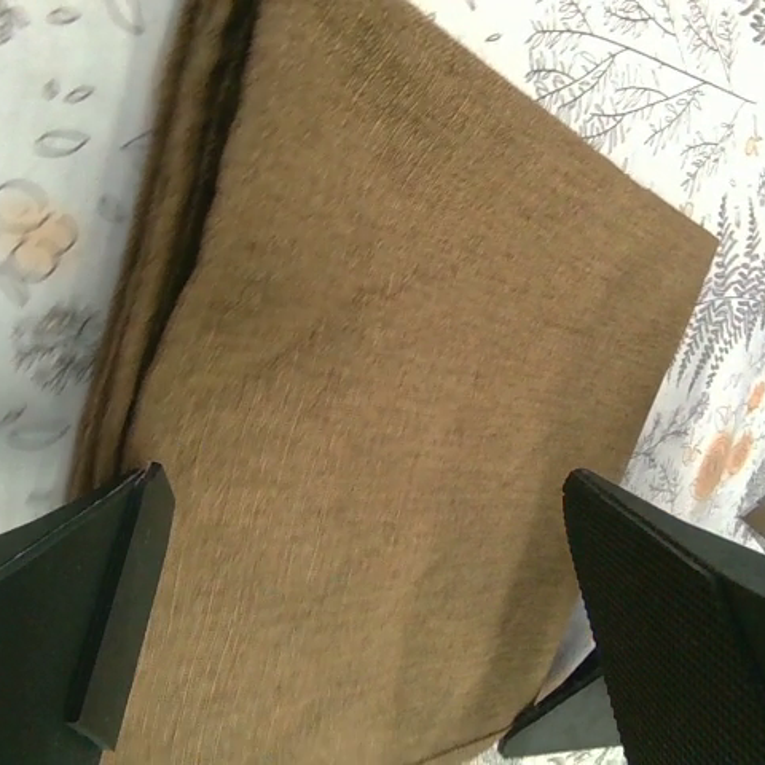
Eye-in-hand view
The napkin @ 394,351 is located 5.8 centimeters from the end effector's fingertips.
